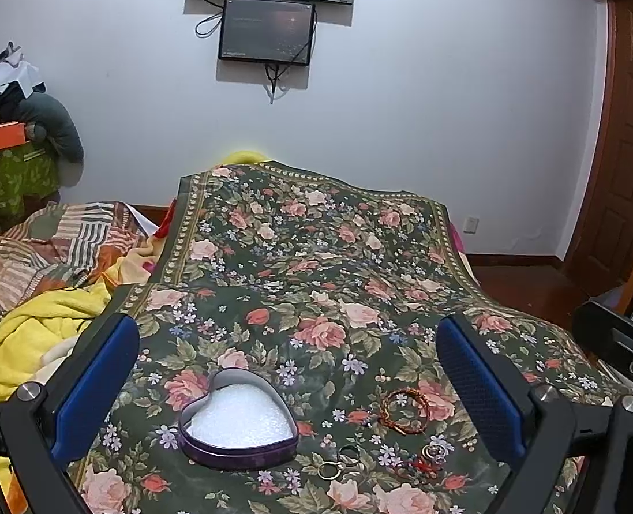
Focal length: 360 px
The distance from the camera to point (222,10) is 4 feet.
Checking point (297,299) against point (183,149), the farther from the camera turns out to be point (183,149).
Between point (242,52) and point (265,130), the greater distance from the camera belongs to point (265,130).
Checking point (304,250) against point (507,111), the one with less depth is point (304,250).
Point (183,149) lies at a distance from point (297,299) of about 4 feet.
